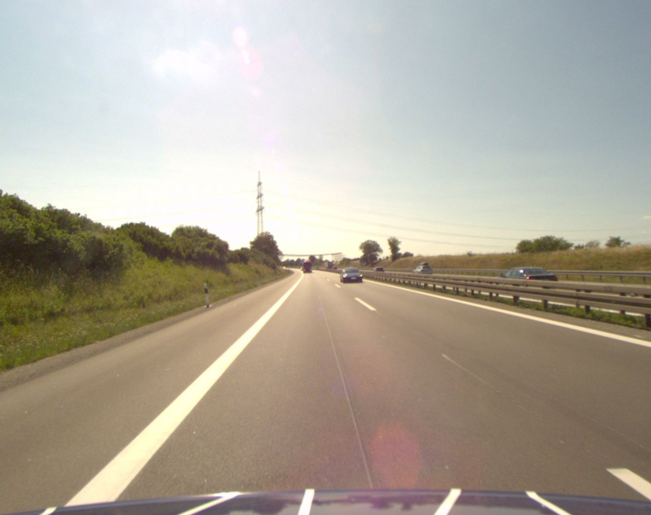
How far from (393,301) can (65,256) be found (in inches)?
533

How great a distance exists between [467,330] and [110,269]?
56.6 feet

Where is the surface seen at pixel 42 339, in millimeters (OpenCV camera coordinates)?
(-6877, 1995, 10129)

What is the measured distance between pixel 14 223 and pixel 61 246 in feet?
7.40

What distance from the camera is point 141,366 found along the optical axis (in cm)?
767

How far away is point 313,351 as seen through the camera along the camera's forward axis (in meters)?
8.44

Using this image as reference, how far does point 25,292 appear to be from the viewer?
12865 mm

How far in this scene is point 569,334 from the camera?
9742mm

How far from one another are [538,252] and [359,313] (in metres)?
46.8

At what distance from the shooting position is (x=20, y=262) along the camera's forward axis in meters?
14.7

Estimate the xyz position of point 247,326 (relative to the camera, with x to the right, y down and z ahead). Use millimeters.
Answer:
(-2328, 2057, 12581)

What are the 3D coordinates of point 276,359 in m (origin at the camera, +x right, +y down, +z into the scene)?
(-0.93, 1.89, 7.93)

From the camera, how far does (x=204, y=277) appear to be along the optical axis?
112 feet

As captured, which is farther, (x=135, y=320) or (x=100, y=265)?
(x=100, y=265)

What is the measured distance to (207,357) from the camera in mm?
8343

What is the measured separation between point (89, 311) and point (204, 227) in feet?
107

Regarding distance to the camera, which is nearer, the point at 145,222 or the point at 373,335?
the point at 373,335

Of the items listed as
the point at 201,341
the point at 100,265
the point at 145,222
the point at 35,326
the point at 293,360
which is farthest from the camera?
the point at 145,222

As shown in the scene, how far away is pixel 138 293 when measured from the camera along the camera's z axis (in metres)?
19.2

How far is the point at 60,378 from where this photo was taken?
274 inches

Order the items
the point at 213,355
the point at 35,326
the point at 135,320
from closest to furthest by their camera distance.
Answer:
the point at 213,355 → the point at 35,326 → the point at 135,320

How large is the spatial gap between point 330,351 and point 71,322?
9.39 metres

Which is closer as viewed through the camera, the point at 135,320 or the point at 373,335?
the point at 373,335
